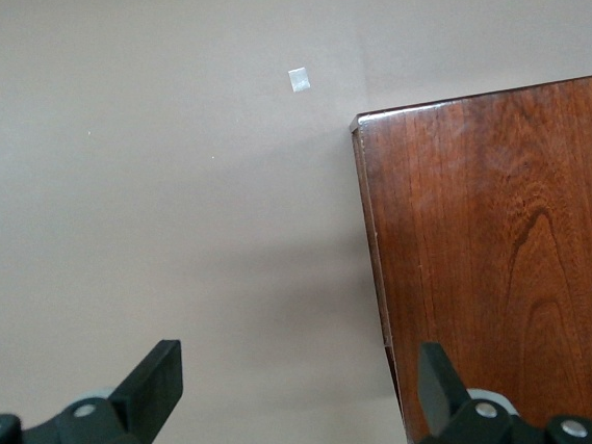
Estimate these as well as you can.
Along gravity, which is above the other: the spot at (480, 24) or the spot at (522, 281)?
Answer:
the spot at (522, 281)
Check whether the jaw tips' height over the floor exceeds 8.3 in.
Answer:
yes
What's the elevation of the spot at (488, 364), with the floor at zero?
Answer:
around 8.1 in
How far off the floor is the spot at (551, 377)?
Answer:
around 8.1 in
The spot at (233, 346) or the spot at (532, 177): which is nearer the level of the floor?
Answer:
the spot at (233, 346)
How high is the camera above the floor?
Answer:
around 22.7 in
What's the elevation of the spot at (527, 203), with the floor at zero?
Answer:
around 8.1 in
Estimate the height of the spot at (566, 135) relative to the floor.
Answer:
around 8.1 in
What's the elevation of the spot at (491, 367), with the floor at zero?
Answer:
around 8.1 in
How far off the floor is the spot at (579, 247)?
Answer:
around 8.1 in
